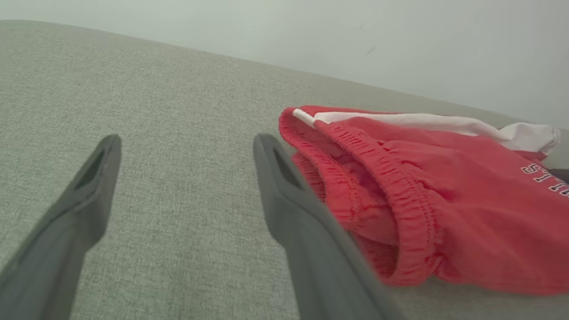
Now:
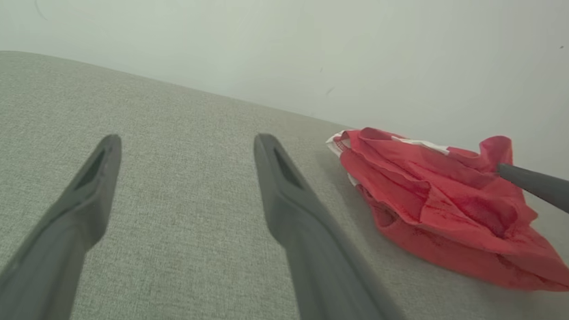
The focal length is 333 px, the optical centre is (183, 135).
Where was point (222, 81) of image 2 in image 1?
[249, 44]
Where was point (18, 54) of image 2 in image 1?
[20, 23]
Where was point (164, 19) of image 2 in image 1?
out of view
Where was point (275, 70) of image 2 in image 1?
[310, 29]
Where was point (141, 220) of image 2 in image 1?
[164, 221]
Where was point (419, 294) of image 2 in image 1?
[517, 307]
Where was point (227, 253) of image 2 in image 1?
[275, 262]
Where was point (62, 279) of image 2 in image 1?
on the gripper
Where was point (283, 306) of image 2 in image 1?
out of view
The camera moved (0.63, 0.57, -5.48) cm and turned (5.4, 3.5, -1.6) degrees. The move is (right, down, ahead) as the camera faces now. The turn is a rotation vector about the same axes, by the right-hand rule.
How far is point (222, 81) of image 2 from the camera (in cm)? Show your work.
In image 1: (249, 44)
Lens distortion: small
Corrected for the turn = (249, 44) rotated by (-5.4, -3.5, 1.6) degrees = (229, 79)
Shift in x = 229 − 222 = 7 px, too small to triangulate
Depth ≈ 66.1 cm
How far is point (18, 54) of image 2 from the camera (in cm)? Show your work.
In image 1: (20, 23)
Lens distortion: small
Corrected for the turn = (20, 23) rotated by (-5.4, -3.5, 1.6) degrees = (2, 49)
Shift in x = 2 − 18 = -16 px
Pixels from centre = 2 − 183 = -181 px
Depth = (focal length × move right − pixels from centre × move ahead) / shift = (333 × 0.63 − (-181) × (-5.48)) / (-16) = (209.79 − 991.88) / (-16) = -782.09 / (-16) = 48.9 cm
